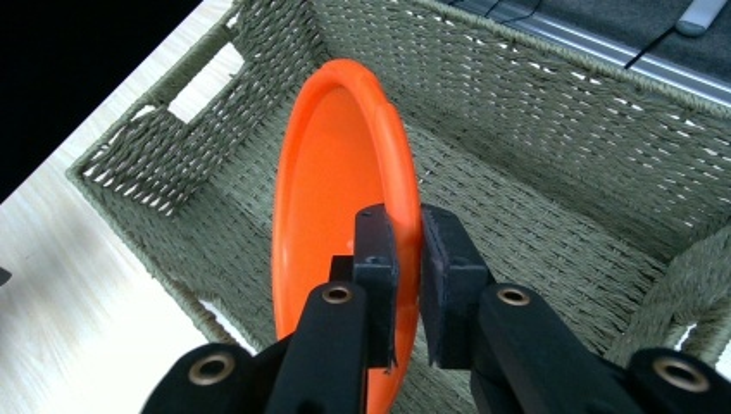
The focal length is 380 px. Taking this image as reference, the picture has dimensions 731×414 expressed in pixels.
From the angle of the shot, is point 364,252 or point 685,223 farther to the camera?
point 685,223

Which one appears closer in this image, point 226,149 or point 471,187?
point 471,187

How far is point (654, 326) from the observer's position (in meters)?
0.222

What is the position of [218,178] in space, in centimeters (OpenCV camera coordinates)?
(-15.3, -3.0, 39.1)

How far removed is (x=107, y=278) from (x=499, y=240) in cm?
39.0

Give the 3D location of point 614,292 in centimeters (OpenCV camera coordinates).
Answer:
(18.2, 6.2, 27.1)

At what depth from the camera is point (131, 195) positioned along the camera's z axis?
334 mm

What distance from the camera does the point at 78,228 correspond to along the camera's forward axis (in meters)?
0.425

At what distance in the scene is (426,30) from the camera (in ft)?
0.925

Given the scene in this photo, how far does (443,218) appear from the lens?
0.310 feet

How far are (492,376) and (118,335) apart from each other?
0.407 meters

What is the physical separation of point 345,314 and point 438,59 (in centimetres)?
28.2

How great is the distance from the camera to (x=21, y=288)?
41.2 cm

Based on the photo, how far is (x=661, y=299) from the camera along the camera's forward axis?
238 millimetres

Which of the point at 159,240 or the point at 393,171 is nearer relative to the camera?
the point at 393,171

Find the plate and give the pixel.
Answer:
(333, 207)

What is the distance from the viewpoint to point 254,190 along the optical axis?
0.375 meters

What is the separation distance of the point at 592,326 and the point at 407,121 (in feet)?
0.751
